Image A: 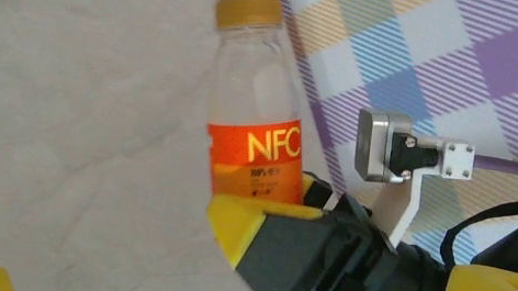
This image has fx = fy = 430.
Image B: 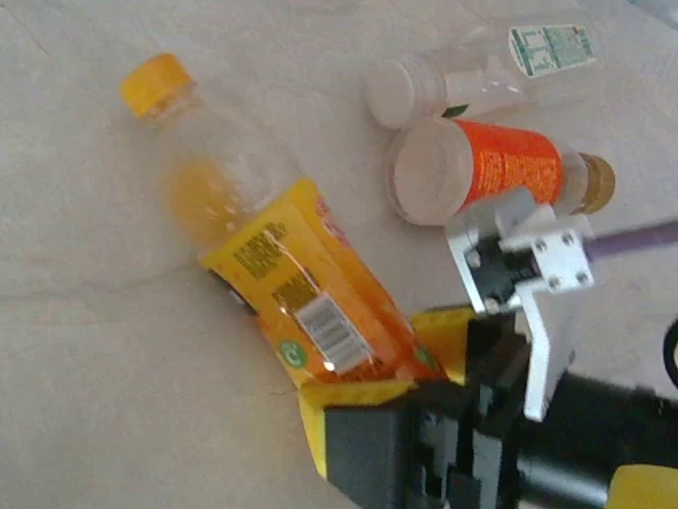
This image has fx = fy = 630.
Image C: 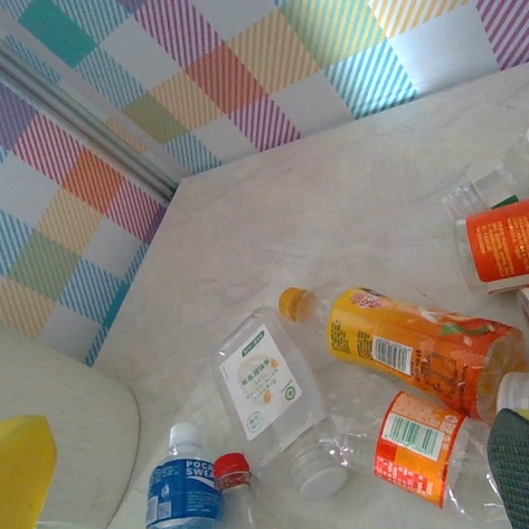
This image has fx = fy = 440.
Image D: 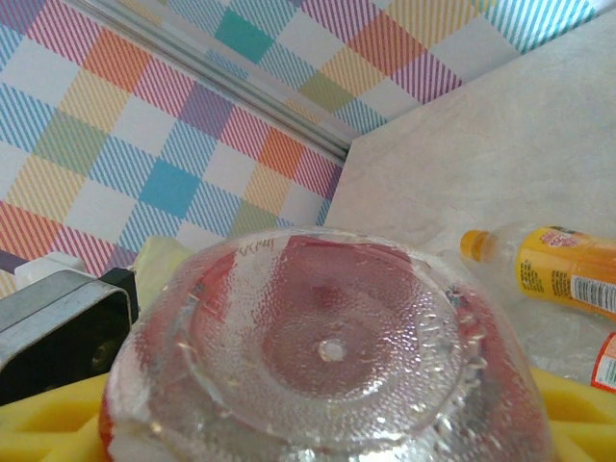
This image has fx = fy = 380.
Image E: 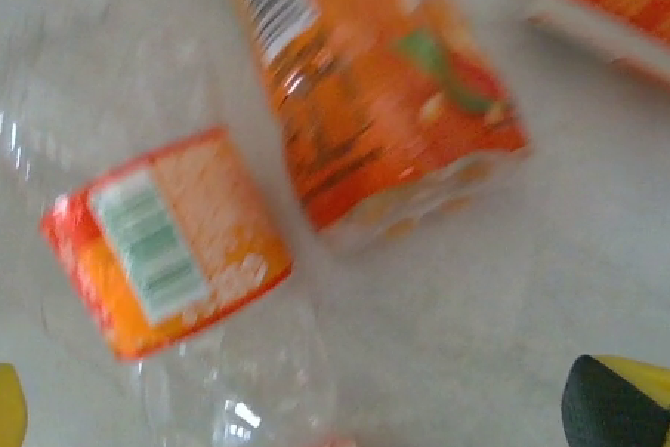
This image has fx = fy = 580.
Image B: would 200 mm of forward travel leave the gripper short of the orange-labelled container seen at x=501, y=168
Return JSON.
{"value": true}
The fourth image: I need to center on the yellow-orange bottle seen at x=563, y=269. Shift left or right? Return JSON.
{"value": "right"}
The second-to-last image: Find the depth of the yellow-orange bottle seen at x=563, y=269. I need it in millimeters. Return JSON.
{"value_mm": 270}
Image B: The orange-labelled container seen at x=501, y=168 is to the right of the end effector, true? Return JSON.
{"value": true}
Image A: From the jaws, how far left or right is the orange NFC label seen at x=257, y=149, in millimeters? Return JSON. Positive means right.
{"right_mm": 18}
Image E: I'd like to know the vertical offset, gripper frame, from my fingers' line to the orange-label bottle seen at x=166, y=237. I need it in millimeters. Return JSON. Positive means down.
{"down_mm": -2}
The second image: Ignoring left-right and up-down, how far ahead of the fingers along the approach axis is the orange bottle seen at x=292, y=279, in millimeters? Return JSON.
{"value_mm": 170}
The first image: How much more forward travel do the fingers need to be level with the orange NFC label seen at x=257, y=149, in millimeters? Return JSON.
{"value_mm": 144}
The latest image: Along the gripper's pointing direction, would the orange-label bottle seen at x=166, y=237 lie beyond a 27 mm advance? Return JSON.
{"value": true}
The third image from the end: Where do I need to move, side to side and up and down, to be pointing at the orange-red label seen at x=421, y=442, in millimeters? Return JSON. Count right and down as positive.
{"right_mm": 88, "down_mm": 127}
